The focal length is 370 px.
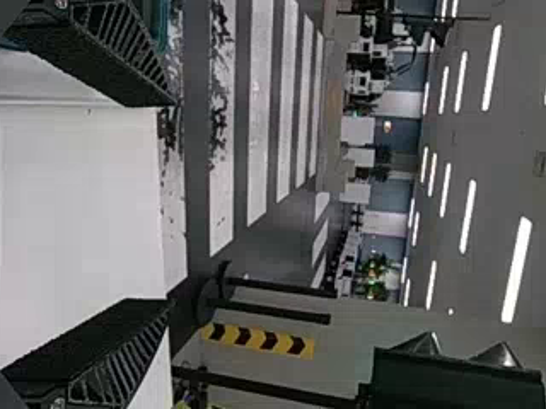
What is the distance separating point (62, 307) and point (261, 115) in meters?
3.119

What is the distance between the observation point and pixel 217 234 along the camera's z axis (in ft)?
9.025

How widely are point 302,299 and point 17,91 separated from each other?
3034 mm

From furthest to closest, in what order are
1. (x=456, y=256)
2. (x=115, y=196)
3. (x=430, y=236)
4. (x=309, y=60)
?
(x=430, y=236) > (x=456, y=256) > (x=309, y=60) > (x=115, y=196)

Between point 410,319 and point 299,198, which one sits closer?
point 410,319

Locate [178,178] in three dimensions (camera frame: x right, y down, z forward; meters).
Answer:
(-0.530, -0.150, 2.155)

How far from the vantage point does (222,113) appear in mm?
2614

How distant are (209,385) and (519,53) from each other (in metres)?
5.103

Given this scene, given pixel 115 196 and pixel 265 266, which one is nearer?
pixel 115 196

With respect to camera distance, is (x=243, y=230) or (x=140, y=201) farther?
(x=243, y=230)

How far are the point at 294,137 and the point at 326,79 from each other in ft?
7.566

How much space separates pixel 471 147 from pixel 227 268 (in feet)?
17.573

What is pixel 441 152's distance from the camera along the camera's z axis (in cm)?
912.9

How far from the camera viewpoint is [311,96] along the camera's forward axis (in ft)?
18.044

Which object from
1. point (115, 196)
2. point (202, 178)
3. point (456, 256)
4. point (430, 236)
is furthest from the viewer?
point (430, 236)

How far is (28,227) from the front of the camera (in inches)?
16.48

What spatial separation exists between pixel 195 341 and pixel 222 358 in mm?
243

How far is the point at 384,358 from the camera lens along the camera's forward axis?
1.634m

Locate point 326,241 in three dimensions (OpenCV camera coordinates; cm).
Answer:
(133.4, 90.3, 903.4)

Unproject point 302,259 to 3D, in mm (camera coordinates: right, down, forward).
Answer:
(514, 934, 6224)

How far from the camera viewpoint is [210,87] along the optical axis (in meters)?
2.411

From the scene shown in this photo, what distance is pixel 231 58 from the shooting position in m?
2.660

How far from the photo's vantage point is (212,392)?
8.924 ft
